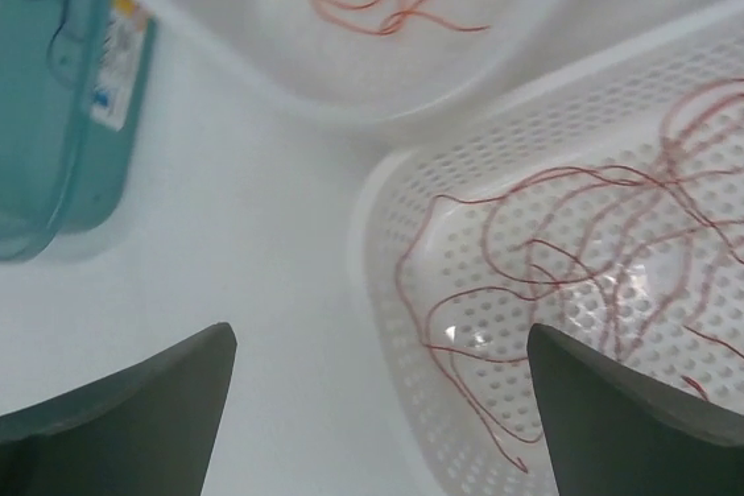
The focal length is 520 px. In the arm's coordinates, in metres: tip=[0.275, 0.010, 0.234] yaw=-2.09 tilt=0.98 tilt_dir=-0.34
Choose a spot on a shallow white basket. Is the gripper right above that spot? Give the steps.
Shallow white basket: at (592, 114)
Where the gripper would land: (464, 326)
Offset right in the image: about 0.085 m
Offset up in the image: about 0.129 m
Image right, in the arm's axes = (cos(yaw), sin(yaw)) = (cos(-2.09), sin(-2.09)) = (-0.496, -0.868)
Image up, in the arm's axes = (-sin(yaw), cos(yaw)) = (0.868, -0.496)
Move = offset right * image right + offset up * image up = 0.085 * (-0.496, -0.868) + 0.129 * (0.868, -0.496) = (0.070, -0.138) m
Target = tip + move = (0.275, 0.010) + (0.070, -0.138) = (0.345, -0.128) m
Distance to move = sqrt(0.070^2 + (-0.138)^2) = 0.155 m
Lined up (within 0.02 m)? 0.155 >= 0.02, so no
